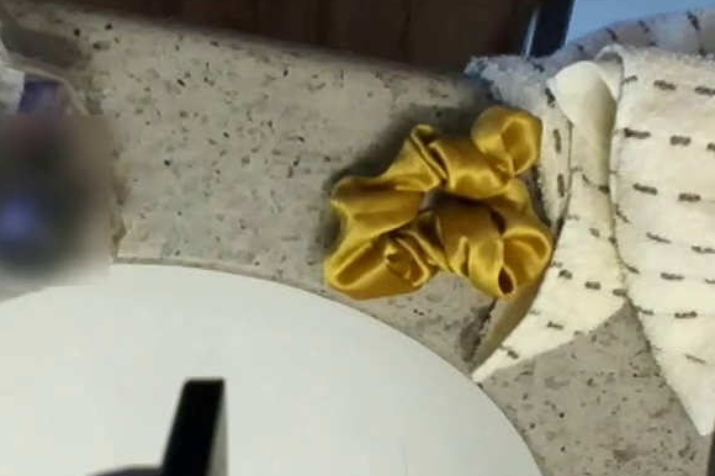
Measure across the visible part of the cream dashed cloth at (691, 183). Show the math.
Actual span ≈ 19.2 cm
Edge pixels: (689, 13), (696, 425)
Apparent span = √((696 − 689)² + (425 − 13)²) = 412 px
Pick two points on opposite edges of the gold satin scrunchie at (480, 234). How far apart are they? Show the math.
Actual span ≈ 8.5 cm
Edge pixels: (332, 204), (531, 202)
Apparent span = √((531 − 332)² + (204 − 202)²) = 199 px
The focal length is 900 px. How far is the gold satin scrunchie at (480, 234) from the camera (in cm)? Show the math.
Distance = focal length × actual span ÷ apparent span = 900 × 8.5 ÷ 199 = 38.4 cm
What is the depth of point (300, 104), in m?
0.375
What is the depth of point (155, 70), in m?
0.363
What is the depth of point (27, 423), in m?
0.410
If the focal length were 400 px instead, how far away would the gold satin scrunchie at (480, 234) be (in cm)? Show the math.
Distance = focal length × actual span ÷ apparent span = 400 × 8.5 ÷ 199 = 17.1 cm
